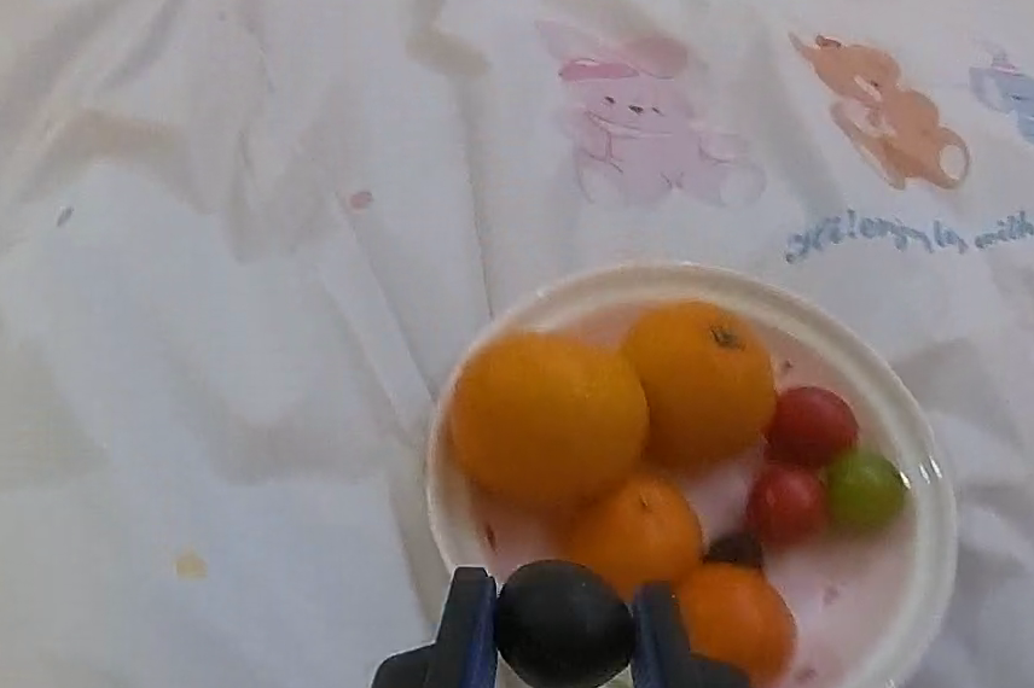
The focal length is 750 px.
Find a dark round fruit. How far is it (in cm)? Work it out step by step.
Location: (559, 628)
Edge pixels: (510, 577), (611, 678)
Size in the image = √((611 - 510)² + (678 - 577)²) = 143 px
Physical size ≈ 2.3 cm
Depth = focal length · physical size / size in the image = 750 · 2.3 / 143 = 12.1 cm
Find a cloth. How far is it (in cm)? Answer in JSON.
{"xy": [265, 217], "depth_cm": 29.6}
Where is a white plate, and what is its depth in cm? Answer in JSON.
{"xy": [921, 554], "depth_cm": 25.4}
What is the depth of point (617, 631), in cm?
11.3
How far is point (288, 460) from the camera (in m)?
0.24
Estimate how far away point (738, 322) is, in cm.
26.3
